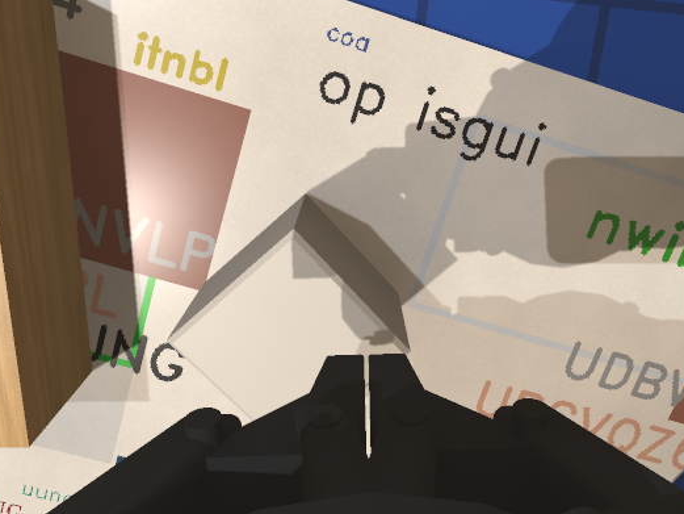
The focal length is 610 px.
distance camera point column 654, row 326
Answer:
17.4 cm
distance camera point column 200, row 23
Answer:
15.0 cm
distance camera the cube at column 288, row 313
Answer:
13.3 cm
distance camera point column 625, row 400
Answer:
18.1 cm
distance camera point column 45, row 389
Answer:
15.2 cm
